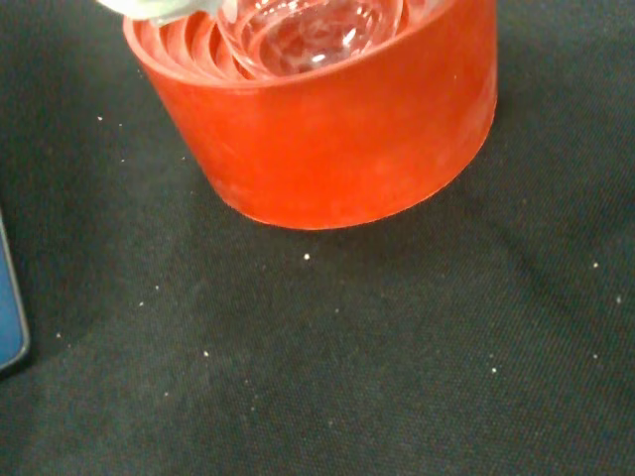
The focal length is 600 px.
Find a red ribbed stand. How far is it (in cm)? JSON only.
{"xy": [327, 130], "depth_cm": 13.6}
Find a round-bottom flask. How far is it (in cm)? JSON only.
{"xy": [303, 34], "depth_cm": 16.5}
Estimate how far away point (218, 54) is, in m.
0.170
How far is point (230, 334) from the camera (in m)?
0.149
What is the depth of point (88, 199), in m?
0.193
